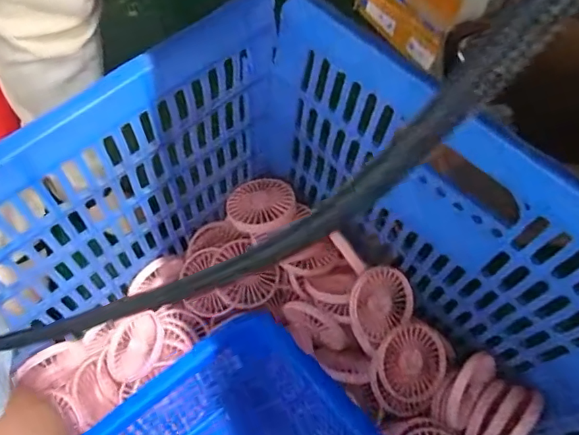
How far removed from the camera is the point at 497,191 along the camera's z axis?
15.88 inches

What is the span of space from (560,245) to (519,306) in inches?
3.87

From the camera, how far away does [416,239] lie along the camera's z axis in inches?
20.51

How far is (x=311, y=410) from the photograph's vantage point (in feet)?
1.709

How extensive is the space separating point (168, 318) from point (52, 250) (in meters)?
0.208

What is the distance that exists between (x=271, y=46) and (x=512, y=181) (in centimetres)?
25.1

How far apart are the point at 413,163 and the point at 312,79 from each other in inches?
5.11

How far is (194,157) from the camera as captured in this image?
1.709ft

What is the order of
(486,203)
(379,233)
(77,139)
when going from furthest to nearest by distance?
(379,233), (486,203), (77,139)

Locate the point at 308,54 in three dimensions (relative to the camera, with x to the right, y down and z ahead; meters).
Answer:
(0.017, -0.156, 0.466)

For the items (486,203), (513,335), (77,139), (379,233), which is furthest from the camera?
(379,233)

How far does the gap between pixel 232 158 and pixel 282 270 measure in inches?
6.48

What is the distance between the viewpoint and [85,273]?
0.517 metres

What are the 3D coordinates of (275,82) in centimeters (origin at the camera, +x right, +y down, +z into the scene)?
(-1.5, -14.3, 51.1)

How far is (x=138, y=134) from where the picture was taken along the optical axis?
42.1 centimetres

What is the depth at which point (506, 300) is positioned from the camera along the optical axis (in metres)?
0.478

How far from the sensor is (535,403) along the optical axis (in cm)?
51.6

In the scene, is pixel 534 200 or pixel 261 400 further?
pixel 261 400

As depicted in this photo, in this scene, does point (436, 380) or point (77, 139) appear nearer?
point (77, 139)

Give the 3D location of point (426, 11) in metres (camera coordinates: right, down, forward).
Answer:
(0.233, -0.351, 0.838)

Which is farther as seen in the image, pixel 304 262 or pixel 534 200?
pixel 304 262

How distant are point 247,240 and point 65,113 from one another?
1.021 feet

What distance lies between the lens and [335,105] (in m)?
0.476
